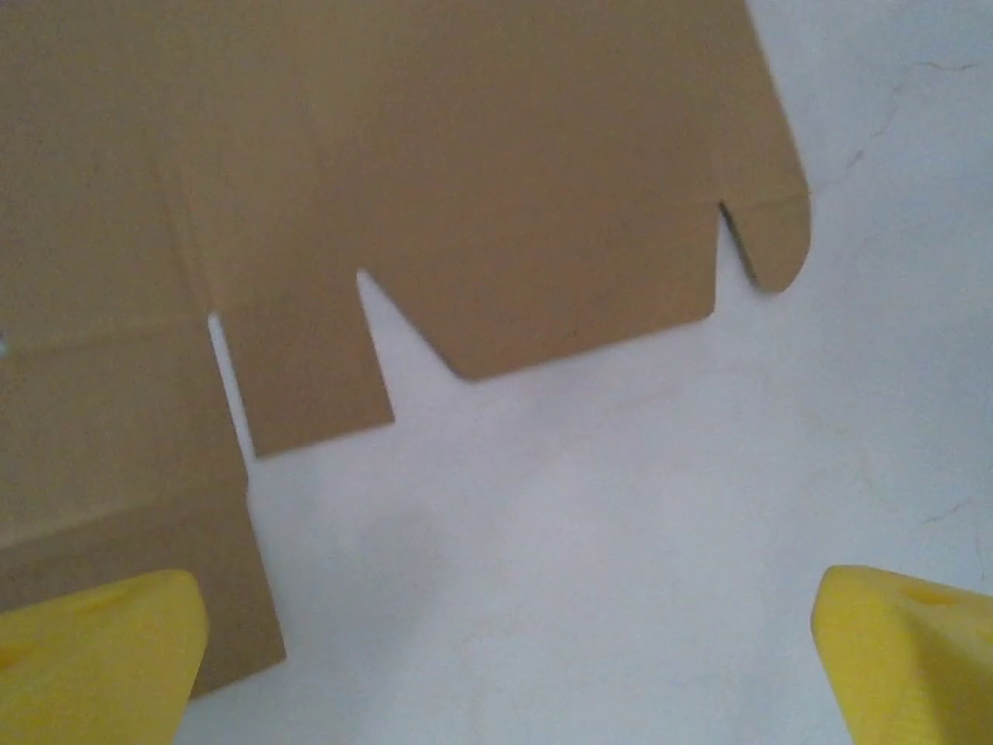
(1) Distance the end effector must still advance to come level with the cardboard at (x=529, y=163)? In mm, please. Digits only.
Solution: 180
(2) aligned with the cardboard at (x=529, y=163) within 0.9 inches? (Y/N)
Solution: N
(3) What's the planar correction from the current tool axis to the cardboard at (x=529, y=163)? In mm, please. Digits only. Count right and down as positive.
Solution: 10, -42
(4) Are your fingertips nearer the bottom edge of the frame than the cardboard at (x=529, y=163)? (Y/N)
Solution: Y
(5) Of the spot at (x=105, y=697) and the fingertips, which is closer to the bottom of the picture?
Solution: the spot at (x=105, y=697)
